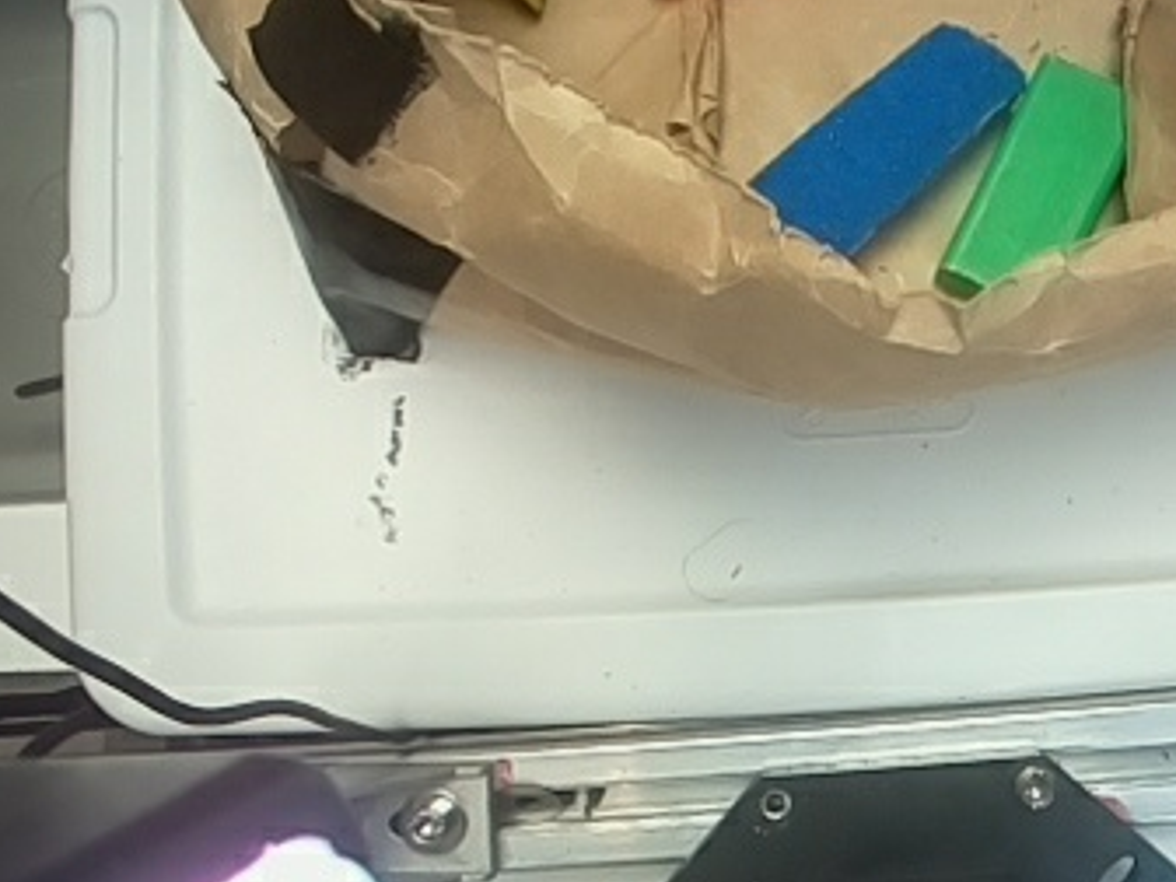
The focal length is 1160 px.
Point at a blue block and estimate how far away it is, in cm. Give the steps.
Position in the image: (897, 134)
Edge pixels: (856, 92), (935, 181)
Span in the image = √((935 - 856)² + (181 - 92)²) = 119 px
Physical span ≈ 2.8 cm
Depth = focal length · physical span / span in the image = 1160 · 2.8 / 119 = 27.3 cm
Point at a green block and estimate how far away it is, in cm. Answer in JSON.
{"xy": [1058, 162], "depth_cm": 27.3}
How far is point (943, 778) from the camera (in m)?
0.264
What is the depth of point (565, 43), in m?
0.290
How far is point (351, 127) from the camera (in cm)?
17.7
